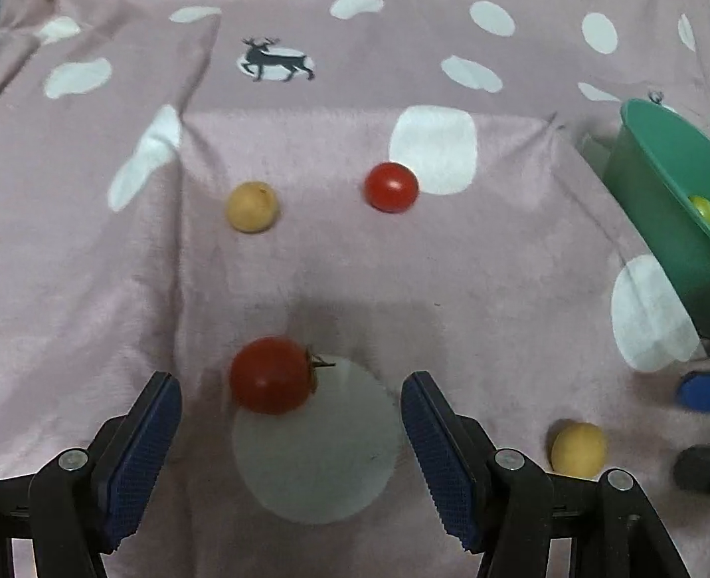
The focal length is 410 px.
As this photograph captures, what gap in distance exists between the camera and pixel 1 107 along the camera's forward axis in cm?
23.7

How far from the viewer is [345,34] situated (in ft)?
1.246

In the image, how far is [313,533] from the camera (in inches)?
5.17

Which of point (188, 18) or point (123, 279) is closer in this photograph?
point (123, 279)

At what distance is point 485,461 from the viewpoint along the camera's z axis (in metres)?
0.080

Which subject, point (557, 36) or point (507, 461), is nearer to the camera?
point (507, 461)

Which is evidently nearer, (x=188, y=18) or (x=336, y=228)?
(x=336, y=228)

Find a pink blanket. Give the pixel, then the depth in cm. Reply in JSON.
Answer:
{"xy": [45, 283], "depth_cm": 16.6}

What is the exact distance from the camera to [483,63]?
0.392m

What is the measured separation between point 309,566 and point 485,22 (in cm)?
60.2

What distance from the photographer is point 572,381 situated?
184 millimetres

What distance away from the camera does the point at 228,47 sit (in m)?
0.331

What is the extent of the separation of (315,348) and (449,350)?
63 millimetres

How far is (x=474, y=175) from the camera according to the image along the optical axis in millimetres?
268

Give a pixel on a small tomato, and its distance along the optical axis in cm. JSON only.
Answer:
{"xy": [390, 187], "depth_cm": 22.1}

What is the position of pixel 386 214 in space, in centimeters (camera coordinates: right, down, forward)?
(1.9, -4.3, 23.3)

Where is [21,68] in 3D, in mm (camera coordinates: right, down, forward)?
(-340, -232, 273)

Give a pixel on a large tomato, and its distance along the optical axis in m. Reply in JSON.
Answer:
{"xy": [272, 374], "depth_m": 0.143}

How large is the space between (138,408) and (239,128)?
0.184 m

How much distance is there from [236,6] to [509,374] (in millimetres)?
497
